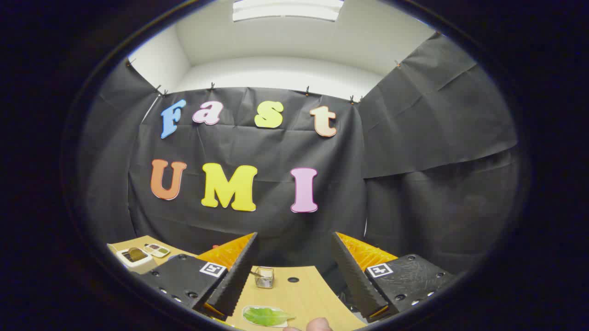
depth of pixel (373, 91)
77.9 centimetres
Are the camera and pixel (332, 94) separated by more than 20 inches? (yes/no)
Yes
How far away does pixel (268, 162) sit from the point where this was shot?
91.6 centimetres
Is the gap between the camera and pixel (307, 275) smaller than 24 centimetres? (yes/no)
No
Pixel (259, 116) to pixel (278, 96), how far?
26.0 centimetres
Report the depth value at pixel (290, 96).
103.5 centimetres
